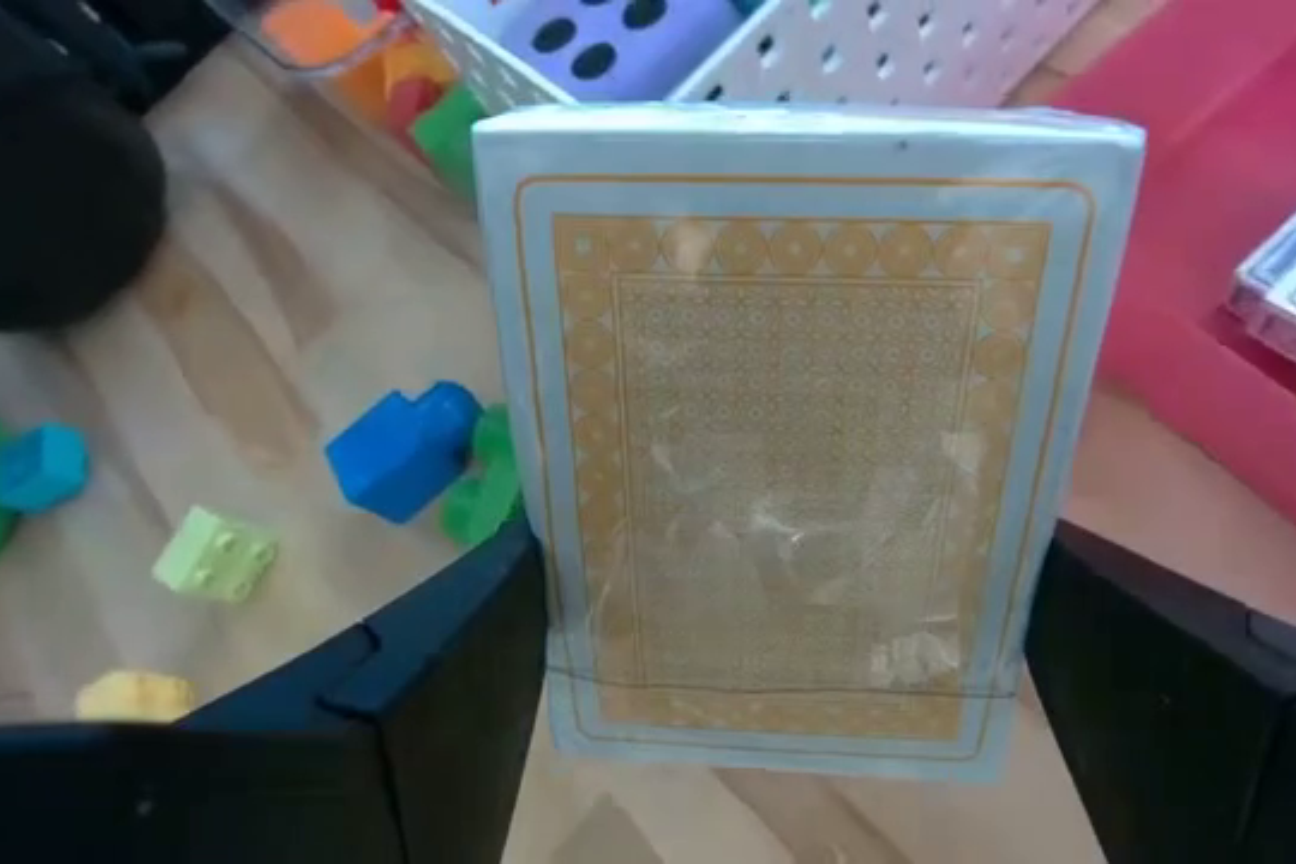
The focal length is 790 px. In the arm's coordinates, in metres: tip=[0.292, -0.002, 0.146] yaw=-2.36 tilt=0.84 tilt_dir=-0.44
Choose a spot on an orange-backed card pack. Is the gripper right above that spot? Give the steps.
Orange-backed card pack: at (788, 430)
Where the gripper would land: (801, 560)
Error right in the image: about 0.006 m
Error up in the image: about 0.009 m
Image right, in the arm's axes = (cos(yaw), sin(yaw)) = (cos(-2.36), sin(-2.36)) = (-0.710, -0.704)
Image up, in the arm's axes = (-sin(yaw), cos(yaw)) = (0.704, -0.710)
Move = error right * image right + error up * image up = 0.006 * (-0.710, -0.704) + 0.009 * (0.704, -0.710) = (0.002, -0.011) m
Target = tip + move = (0.292, -0.002) + (0.002, -0.011) = (0.294, -0.013) m
Length of the move = sqrt(0.002^2 + (-0.011)^2) = 0.011 m
Lined up (within 0.02 m)? 0.011 < 0.02, so yes
